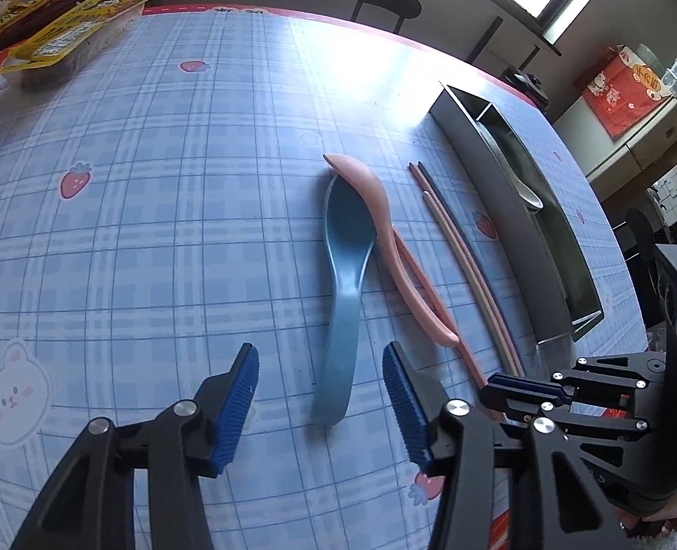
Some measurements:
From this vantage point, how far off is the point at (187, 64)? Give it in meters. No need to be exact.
0.21 meters.
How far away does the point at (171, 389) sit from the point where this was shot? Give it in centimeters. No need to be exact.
12 centimeters.
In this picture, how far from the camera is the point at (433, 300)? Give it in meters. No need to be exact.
0.19 meters.
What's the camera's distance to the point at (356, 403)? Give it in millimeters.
150 millimeters.
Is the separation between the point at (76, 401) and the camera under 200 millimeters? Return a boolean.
True
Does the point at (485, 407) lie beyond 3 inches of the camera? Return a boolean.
True
